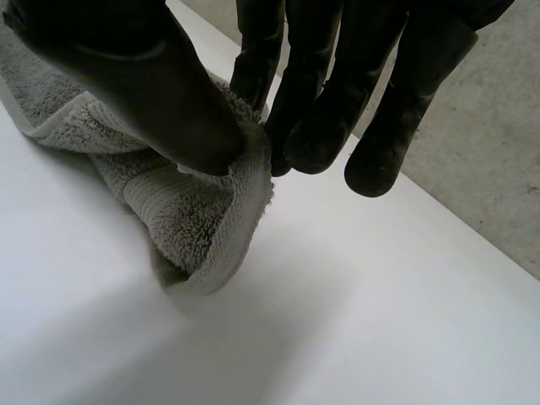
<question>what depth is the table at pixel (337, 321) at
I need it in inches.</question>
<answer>Approximately 8.7 inches.</answer>
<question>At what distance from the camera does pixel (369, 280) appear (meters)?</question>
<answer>Approximately 0.275 meters.</answer>
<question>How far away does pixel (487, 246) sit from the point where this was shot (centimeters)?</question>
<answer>Approximately 53.0 centimeters.</answer>
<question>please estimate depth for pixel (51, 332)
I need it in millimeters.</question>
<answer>Approximately 136 millimeters.</answer>
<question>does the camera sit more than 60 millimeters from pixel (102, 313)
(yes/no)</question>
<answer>Yes.</answer>
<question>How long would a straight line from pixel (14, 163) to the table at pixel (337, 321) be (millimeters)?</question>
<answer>Approximately 220 millimeters.</answer>
